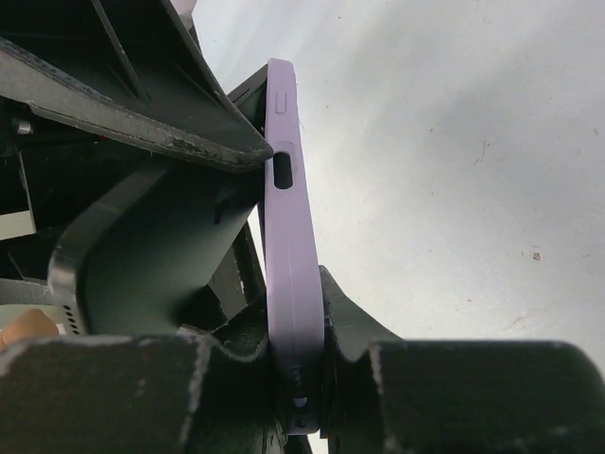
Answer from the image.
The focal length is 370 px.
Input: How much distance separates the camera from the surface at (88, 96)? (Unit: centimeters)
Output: 9.4cm.
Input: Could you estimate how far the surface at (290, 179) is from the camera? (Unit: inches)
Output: 4.1in.
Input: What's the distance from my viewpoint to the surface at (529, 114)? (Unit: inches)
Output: 8.0in.
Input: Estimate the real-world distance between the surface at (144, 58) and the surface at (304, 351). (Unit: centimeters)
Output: 10.4cm.
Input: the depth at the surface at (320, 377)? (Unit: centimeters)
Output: 8.1cm.
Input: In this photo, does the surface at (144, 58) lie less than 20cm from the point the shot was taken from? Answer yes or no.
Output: Yes.
